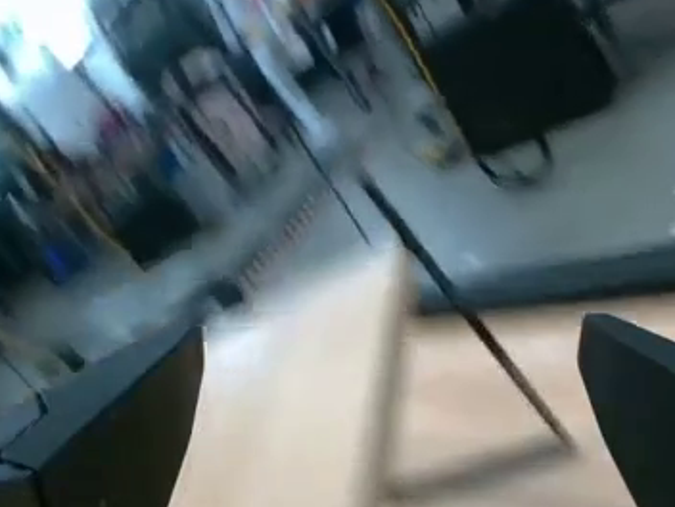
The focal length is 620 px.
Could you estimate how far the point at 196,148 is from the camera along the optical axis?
4.241 m

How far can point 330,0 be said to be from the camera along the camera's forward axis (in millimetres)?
3787

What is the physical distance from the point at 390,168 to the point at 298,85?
0.956m

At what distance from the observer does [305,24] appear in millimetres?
3917

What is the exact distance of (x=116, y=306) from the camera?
14.457ft

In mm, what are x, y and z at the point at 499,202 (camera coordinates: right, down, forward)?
(648, -205, 2485)

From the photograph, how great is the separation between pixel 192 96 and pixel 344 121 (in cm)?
102.5

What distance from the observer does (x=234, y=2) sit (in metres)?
3.826

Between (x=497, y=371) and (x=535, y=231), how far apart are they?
1.878 meters

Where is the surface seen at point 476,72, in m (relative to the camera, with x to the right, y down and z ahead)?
(0.558, -0.729, 2.472)

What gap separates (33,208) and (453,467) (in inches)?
175.30

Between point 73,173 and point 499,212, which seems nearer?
point 499,212

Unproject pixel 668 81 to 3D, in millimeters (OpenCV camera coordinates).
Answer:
(1274, -661, 2355)

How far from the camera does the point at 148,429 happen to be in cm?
8.4

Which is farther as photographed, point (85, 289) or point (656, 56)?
point (85, 289)

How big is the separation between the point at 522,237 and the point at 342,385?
2.082 metres

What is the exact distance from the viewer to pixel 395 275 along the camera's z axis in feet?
0.803

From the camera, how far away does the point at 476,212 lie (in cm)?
256.1

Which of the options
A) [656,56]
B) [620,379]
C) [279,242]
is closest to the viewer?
[620,379]

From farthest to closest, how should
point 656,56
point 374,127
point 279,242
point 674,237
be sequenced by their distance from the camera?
1. point 374,127
2. point 279,242
3. point 656,56
4. point 674,237

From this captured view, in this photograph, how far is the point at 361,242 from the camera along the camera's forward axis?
10.354ft

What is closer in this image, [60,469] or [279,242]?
[60,469]

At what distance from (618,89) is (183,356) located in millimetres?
2838
